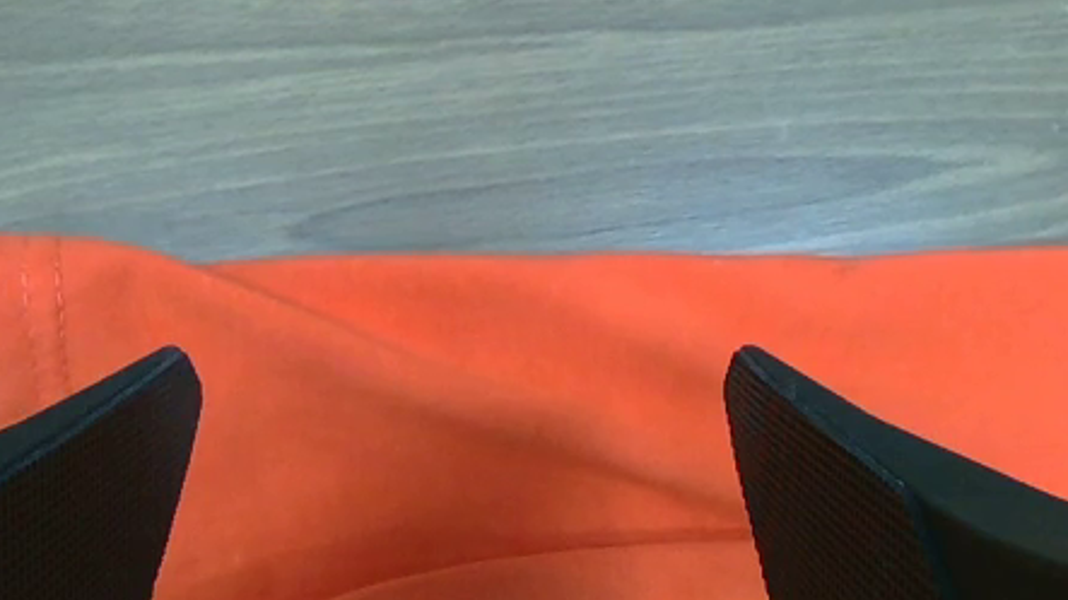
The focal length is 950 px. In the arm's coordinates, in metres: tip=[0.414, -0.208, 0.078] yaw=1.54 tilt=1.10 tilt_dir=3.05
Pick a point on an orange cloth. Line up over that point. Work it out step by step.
Orange cloth: pixel (459, 589)
Going straight down, the gripper lands at: (437, 395)
Error right in the image: about 0.004 m
Error up in the image: about -0.039 m
Image right, in the arm's axes = (cos(yaw), sin(yaw)) = (cos(1.54), sin(1.54)) = (0.031, 1.000)
Image up, in the arm's axes = (-sin(yaw), cos(yaw)) = (-1.000, 0.031)
Move = error right * image right + error up * image up = 0.004 * (0.031, 1.000) + (-0.039) * (-1.000, 0.031) = (0.039, 0.003) m
New position = tip + move = (0.414, -0.208) + (0.039, 0.003) = (0.453, -0.205) m
Length of the move = sqrt(0.039^2 + 0.003^2) = 0.039 m
Already lined up (within 0.02 m)? 0.039 >= 0.02, so no
